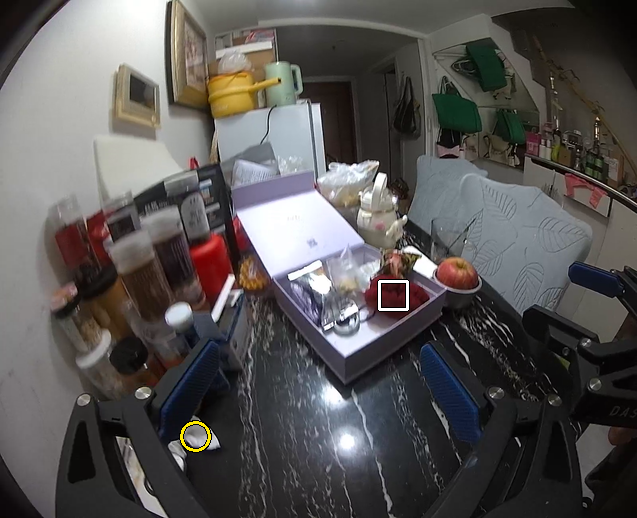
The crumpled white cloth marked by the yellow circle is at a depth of 22.8 centimetres.
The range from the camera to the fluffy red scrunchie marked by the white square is 36.5 centimetres.
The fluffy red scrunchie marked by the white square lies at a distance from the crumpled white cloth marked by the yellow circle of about 35.0 centimetres.
